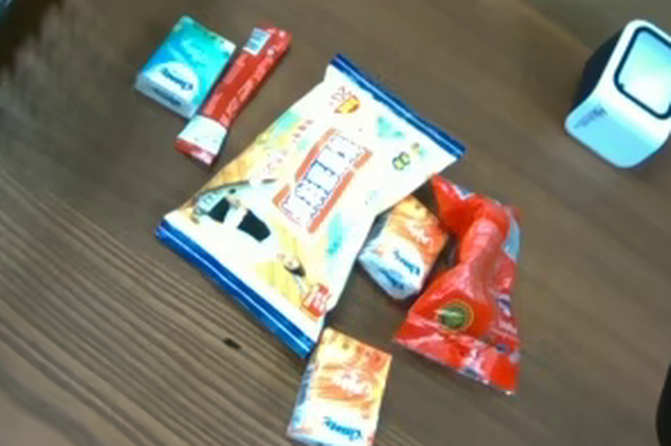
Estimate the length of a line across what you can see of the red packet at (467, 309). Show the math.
Actual size ≈ 13.0 cm
Endpoints: (454, 368), (493, 201)
Apparent size = √((493 - 454)² + (368 - 201)²) = 171 px
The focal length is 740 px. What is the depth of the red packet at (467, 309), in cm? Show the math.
Distance from the camera = focal length · actual size / apparent size = 740 · 13.0 / 171 = 56.3 cm
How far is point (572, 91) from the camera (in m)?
0.783
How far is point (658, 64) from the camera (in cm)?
72.7
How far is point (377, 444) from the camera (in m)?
0.515
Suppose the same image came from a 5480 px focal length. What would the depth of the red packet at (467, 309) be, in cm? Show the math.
Distance from the camera = focal length · actual size / apparent size = 5480 · 13.0 / 171 = 416.6 cm
